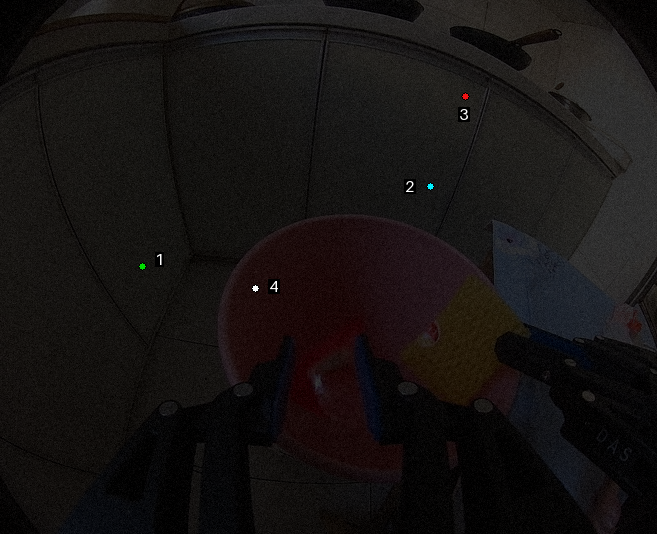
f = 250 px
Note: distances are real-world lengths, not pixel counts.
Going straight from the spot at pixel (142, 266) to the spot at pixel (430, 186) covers 76.2 centimeters.
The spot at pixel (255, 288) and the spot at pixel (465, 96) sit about 62.1 centimeters from each other.
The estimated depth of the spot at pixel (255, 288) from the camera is 18.5 centimeters.
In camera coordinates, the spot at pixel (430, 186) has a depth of 60.4 centimeters.
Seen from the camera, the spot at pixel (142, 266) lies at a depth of 49.5 centimeters.
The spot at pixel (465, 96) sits 41.3 centimeters from the camera.
